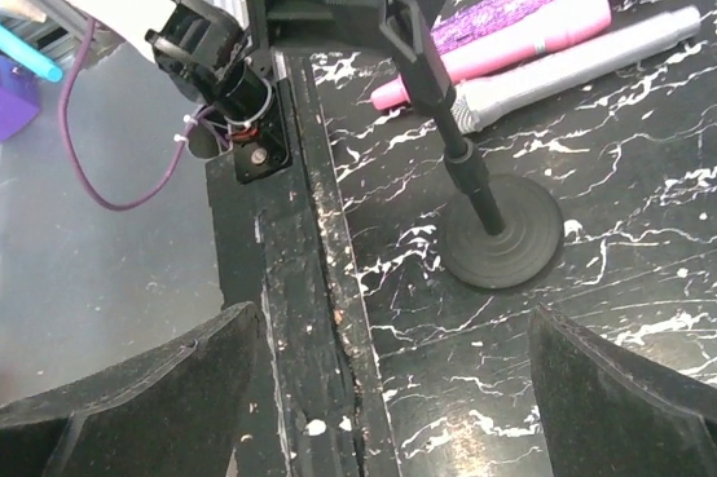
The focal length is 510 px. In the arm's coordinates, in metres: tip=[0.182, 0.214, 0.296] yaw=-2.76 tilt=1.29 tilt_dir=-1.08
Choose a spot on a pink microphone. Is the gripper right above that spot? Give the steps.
Pink microphone: pixel (573, 17)
Spot straight below the gripper: (517, 409)
Offset right in the image ≈ 0.087 m
Offset up in the image ≈ 0.326 m
Image right, in the arm's axes = (cos(yaw), sin(yaw)) = (cos(-2.76), sin(-2.76)) = (-0.928, -0.372)
Image up, in the arm's axes = (-sin(yaw), cos(yaw)) = (0.372, -0.928)
Move = offset right × image right + offset up × image up = 0.087 × (-0.928, -0.372) + 0.326 × (0.372, -0.928) = (0.041, -0.335) m
Target = tip + move = (0.182, 0.214) + (0.041, -0.335) = (0.223, -0.121) m
Distance to move = √(0.041² + (-0.335)²) = 0.337 m
Lined up (within 0.02 m)? 0.337 ≥ 0.02, so no
